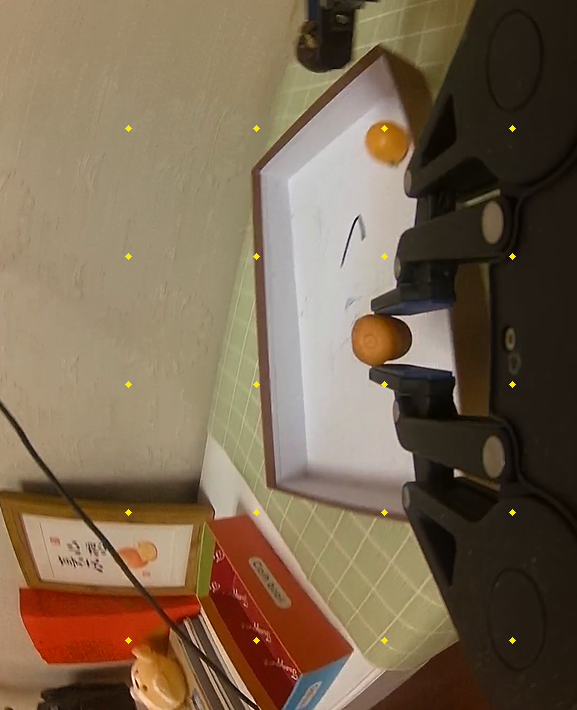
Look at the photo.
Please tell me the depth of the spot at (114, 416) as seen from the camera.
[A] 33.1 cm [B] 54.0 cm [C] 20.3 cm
B
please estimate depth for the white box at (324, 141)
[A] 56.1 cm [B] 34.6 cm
B
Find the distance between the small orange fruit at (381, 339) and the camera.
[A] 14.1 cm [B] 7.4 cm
A
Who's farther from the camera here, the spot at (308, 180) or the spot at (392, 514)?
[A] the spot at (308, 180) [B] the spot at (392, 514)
A
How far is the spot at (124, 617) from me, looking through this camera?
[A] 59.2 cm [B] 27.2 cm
A
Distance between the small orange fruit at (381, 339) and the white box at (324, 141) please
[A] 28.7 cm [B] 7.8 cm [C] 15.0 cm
A
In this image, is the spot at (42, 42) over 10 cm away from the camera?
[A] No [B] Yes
B
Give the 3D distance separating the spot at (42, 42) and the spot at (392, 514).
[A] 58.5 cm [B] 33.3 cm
A
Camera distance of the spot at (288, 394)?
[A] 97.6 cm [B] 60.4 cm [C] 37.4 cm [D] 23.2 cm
C
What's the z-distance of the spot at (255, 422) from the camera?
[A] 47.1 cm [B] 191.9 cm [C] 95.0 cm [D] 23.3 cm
A
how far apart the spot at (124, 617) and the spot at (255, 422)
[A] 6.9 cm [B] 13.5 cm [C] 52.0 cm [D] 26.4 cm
C
